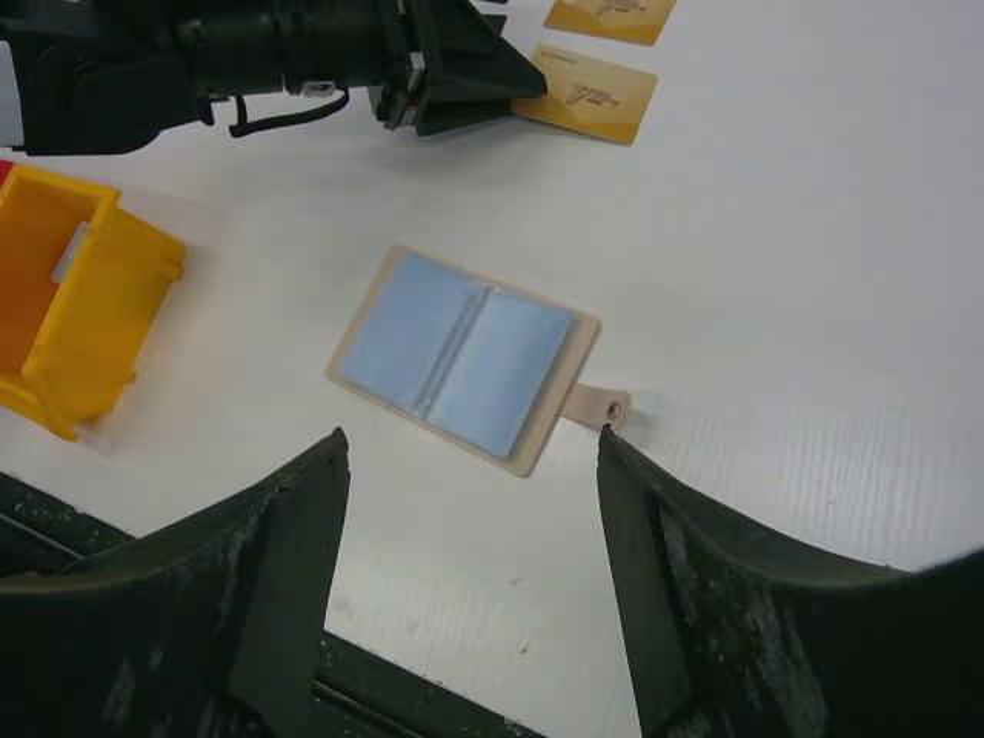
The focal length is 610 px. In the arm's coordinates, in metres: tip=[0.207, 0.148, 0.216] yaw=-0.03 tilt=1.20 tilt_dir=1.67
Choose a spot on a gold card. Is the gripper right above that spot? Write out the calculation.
Gold card: at (595, 99)
Going straight down, the gripper lands at: (600, 511)
Offset right in the picture ≈ 0.016 m
Offset up in the picture ≈ 0.269 m
Picture right, in the arm's axes = (cos(yaw), sin(yaw)) = (cos(-0.03), sin(-0.03)) = (1.000, -0.030)
Picture up, in the arm's axes = (-sin(yaw), cos(yaw)) = (0.030, 1.000)
Move = offset right × picture right + offset up × picture up = 0.016 × (1.000, -0.030) + 0.269 × (0.030, 1.000) = (0.024, 0.269) m
New position = tip + move = (0.207, 0.148) + (0.024, 0.269) = (0.231, 0.417) m
Length of the move = √(0.024² + 0.269²) = 0.270 m
Lined up (within 0.02 m)? 0.270 ≥ 0.02, so no
